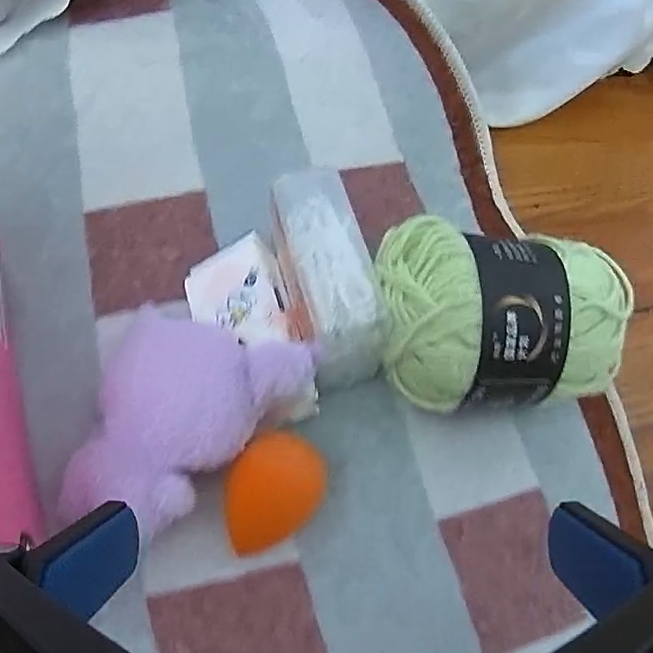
Does a tool sliding straight from the green yarn ball seen at (504,320) to the purple plush toy seen at (174,411) move toward the image's left edge? Yes
Which of the small tissue pack seen at (235,290) or the green yarn ball seen at (504,320) does not have the other one to its left, from the camera's view? The small tissue pack
If y increases upward from the bottom of the image, is the y of the purple plush toy seen at (174,411) minus the y of the small tissue pack seen at (235,290) negative or positive? Negative
